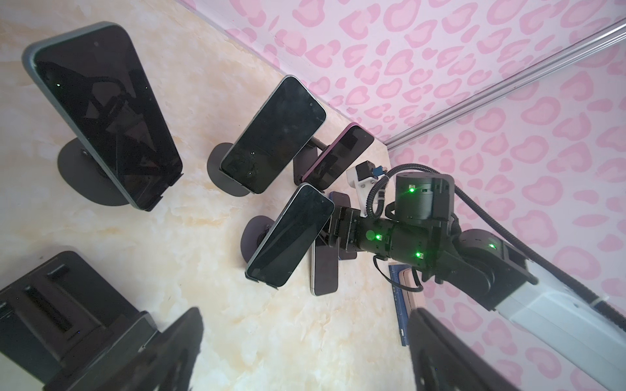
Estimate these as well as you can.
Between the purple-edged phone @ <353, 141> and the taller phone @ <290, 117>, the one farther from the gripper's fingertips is the purple-edged phone.
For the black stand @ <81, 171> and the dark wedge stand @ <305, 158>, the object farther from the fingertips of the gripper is the dark wedge stand.
